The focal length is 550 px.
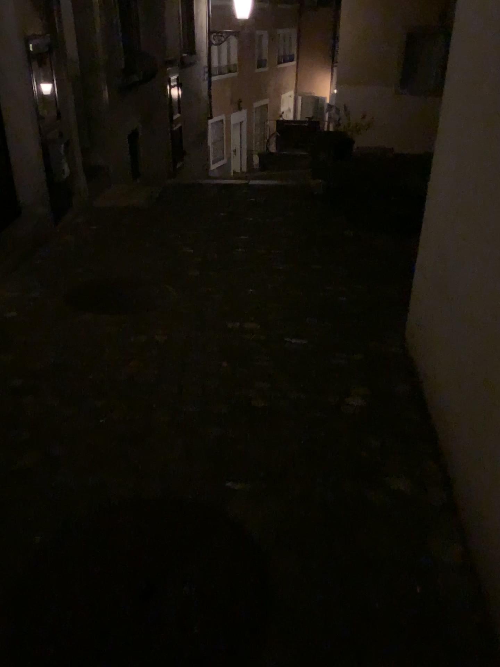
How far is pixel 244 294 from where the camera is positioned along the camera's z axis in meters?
3.67

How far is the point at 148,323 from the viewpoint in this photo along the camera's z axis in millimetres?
3168

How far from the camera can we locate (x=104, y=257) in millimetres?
4328

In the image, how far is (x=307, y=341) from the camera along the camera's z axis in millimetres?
3020

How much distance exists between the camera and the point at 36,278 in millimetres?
3779

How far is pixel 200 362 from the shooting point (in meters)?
2.76

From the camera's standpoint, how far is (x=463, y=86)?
1.98 metres

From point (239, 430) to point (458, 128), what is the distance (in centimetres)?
143

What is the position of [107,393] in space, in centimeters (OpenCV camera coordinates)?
(-63, 30, 245)

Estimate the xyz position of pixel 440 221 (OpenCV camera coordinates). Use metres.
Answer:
(0.78, -0.43, 2.24)

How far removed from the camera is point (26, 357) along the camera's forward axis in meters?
2.72

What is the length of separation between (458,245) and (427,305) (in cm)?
48

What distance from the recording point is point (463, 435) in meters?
1.78

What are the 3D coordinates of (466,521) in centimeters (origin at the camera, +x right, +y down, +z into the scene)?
(67, 60, 171)
